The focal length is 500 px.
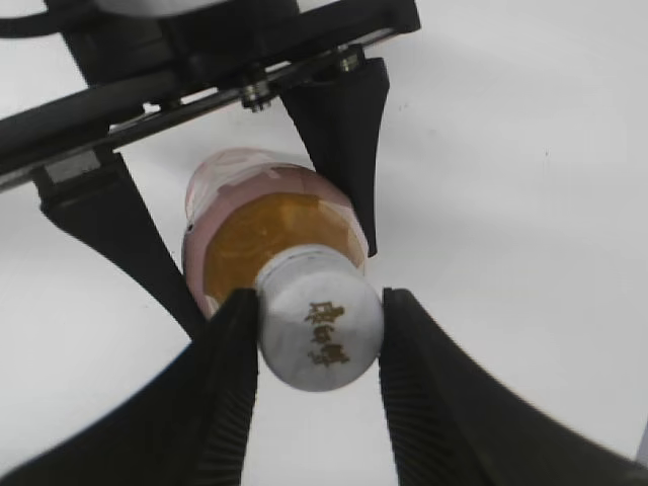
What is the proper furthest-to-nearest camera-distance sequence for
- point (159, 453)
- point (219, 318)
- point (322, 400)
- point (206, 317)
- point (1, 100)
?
1. point (322, 400)
2. point (1, 100)
3. point (206, 317)
4. point (219, 318)
5. point (159, 453)

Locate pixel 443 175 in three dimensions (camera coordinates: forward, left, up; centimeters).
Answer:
(35.6, -8.4, 3.5)

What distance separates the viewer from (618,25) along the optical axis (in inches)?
14.46

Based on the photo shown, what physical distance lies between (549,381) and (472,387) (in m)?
0.381

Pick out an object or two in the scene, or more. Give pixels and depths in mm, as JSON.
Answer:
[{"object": "cap", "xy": [320, 333], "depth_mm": 111}]

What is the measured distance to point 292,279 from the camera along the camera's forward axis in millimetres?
111

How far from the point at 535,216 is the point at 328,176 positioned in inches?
9.79

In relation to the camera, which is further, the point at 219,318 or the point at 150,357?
the point at 150,357

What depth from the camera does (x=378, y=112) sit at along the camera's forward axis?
16.7cm

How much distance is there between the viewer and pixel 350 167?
0.564 feet

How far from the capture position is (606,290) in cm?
40.7

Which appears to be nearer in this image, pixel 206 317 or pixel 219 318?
pixel 219 318

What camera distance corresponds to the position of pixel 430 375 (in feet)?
0.268

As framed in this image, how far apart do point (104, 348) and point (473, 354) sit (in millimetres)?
265

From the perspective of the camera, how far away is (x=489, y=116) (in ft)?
1.168

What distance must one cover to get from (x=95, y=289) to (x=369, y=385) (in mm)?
201

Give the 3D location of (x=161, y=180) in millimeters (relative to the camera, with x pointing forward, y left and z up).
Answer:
(309, 102, 27)

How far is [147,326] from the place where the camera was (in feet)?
1.058
